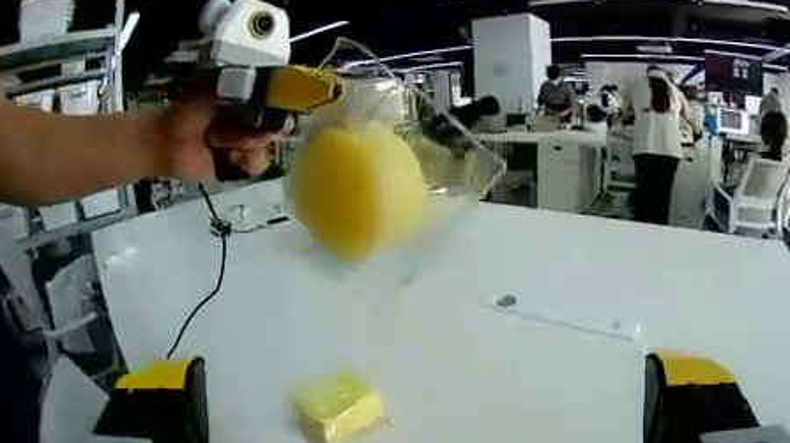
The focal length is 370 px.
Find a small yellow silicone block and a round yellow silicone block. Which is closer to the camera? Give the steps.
Small yellow silicone block: pixel (338, 406), depth ≈ 37.6 cm
Round yellow silicone block: pixel (357, 177), depth ≈ 17.6 cm
Comparison: 17.6 < 37.6
Closer to the camera: round yellow silicone block
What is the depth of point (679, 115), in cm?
207.7
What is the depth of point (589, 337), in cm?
52.0
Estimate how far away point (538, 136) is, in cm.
322.3
